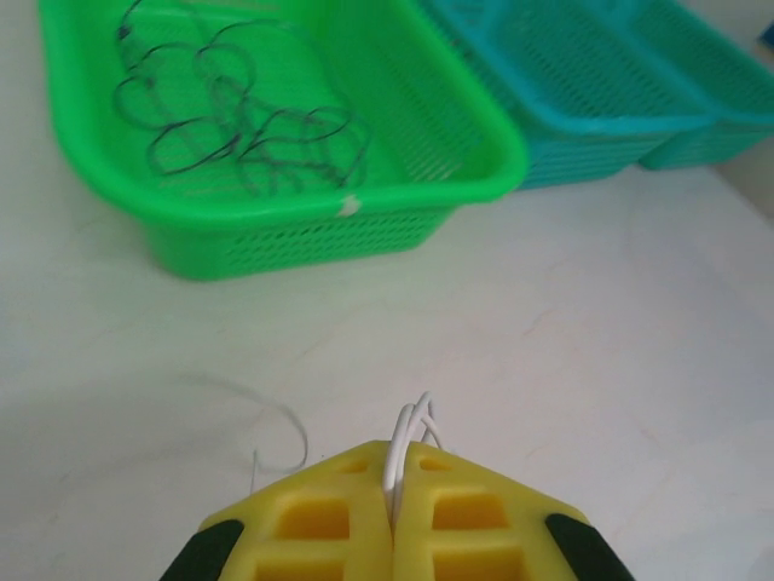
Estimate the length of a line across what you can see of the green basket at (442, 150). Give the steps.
True size ~ 25.8 cm
Opposite edges: (59, 139), (521, 139)
Size in pixels = 521 - 59 = 462 px
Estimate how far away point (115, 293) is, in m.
0.266
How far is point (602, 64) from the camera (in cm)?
53.2
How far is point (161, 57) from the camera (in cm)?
39.4
